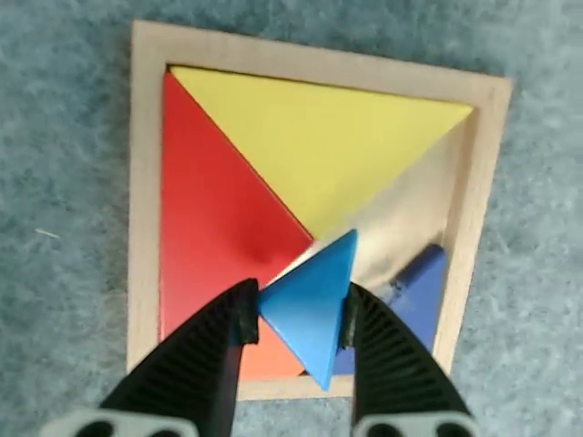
What's the distance from my viewpoint to the square wooden tray at (146, 200)? Report lengths in centimetres. Roughly is fine.

Around 12 centimeters

Determine the distance from the square wooden tray at (146, 200) to the blue triangle at (314, 305). Report lengths in centimetres. Roughly is fine.

Around 6 centimeters

Depth estimate for pixel (279, 86), please. Report lengths in centimetres. Roughly is fine.

Around 12 centimeters

Tell me the distance from the viewpoint to pixel (513, 156). Report lengths in centimetres. Roughly is fine.

Around 16 centimeters

How far does the blue triangle at (314, 305) lie from the point of view of this shot? Report lengths in centimetres. Roughly is fine.

Around 11 centimeters

